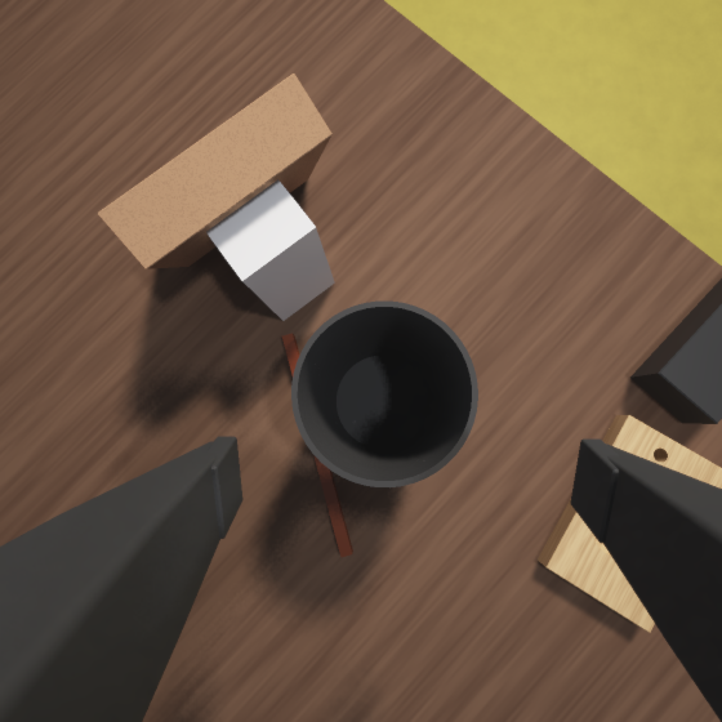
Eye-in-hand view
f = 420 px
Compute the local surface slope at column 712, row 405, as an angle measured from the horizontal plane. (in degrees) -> 0°
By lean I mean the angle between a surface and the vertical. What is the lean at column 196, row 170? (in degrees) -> 64°
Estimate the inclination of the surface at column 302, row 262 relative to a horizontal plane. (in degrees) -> 90°
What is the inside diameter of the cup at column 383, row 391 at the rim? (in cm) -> 8 cm
